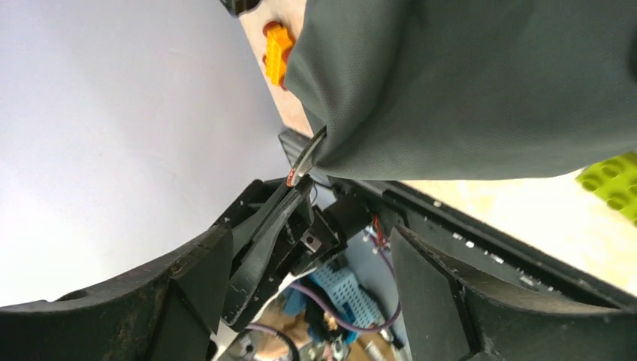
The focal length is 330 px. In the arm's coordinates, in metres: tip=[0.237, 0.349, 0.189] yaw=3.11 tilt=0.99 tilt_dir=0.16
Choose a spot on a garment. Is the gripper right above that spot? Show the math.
Garment: at (410, 74)
Spot straight below the gripper: (404, 169)
Gap right in the image ≈ -0.034 m
Gap up in the image ≈ 0.025 m
Image right, in the arm's axes = (cos(yaw), sin(yaw)) = (cos(3.11), sin(3.11)) = (-1.000, 0.032)
Image up, in the arm's axes = (-sin(yaw), cos(yaw)) = (-0.032, -1.000)
Move = gap right × image right + gap up × image up = -0.034 × (-1.000, 0.032) + 0.025 × (-0.032, -1.000) = (0.033, -0.026) m
Goal = tip + move = (0.237, 0.349) + (0.033, -0.026) = (0.270, 0.323) m
Length of the move = √(0.033² + (-0.026)²) = 0.042 m
Lined up (within 0.02 m)? 0.042 ≥ 0.02, so no
